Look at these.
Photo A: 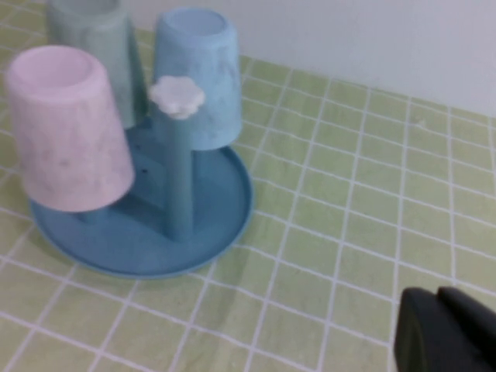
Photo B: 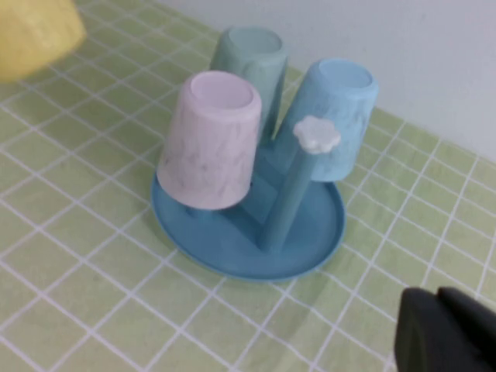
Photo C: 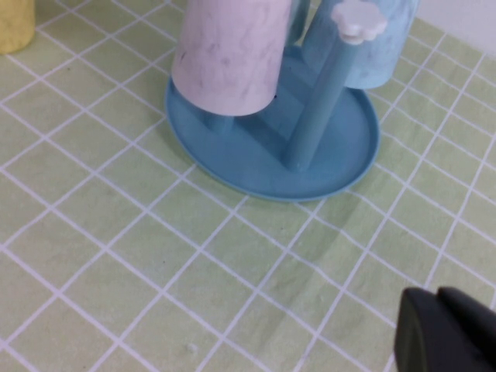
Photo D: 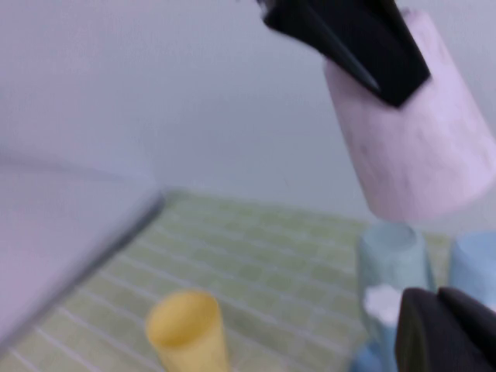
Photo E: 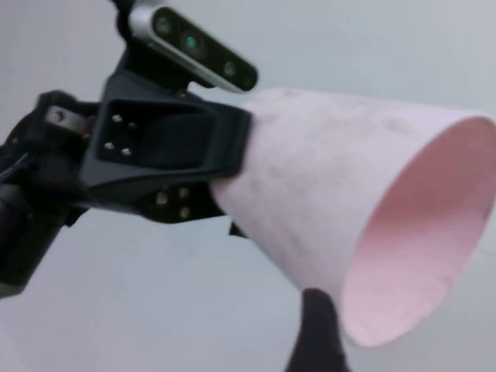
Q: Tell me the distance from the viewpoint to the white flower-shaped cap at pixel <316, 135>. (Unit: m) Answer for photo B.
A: 0.316 meters.
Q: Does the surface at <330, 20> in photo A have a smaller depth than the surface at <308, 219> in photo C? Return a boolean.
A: False
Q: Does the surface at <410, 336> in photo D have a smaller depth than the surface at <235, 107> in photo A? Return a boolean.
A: True
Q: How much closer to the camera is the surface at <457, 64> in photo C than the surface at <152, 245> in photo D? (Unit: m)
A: 0.181 meters.
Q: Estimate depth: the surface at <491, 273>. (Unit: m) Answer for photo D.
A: 0.360 meters.
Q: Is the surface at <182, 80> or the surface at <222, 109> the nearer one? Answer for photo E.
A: The surface at <222, 109>.
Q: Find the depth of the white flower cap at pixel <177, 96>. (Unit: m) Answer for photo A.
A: 0.283 meters.
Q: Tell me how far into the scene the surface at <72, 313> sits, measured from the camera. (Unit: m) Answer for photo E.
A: 0.677 meters.
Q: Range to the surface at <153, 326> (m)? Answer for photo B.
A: 0.349 meters.
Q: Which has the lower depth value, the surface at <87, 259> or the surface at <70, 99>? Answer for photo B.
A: The surface at <87, 259>.
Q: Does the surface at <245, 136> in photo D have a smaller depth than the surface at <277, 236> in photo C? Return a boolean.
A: False
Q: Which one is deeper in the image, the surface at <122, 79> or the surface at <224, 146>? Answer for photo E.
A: The surface at <122, 79>.
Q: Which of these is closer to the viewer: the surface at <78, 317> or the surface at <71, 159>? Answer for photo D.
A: The surface at <78, 317>.
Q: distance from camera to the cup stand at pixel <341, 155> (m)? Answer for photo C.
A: 0.400 meters.
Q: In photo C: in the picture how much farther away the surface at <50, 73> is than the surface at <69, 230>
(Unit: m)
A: 0.071 meters.
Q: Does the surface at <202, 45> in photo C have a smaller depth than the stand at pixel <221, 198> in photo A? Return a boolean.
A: True
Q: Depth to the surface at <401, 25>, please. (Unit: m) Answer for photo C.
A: 0.328 meters.
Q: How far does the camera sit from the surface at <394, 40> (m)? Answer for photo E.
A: 0.523 meters.
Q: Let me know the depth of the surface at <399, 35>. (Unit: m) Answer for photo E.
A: 0.519 meters.
